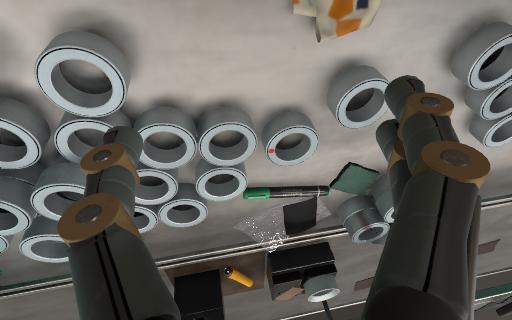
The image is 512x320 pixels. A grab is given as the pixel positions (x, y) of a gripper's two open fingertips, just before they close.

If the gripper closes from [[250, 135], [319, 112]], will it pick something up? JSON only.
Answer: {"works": false, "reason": "blocked"}

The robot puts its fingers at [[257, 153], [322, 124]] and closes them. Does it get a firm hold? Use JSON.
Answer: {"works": true}

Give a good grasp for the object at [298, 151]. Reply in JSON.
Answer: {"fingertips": [[255, 149], [320, 122]]}

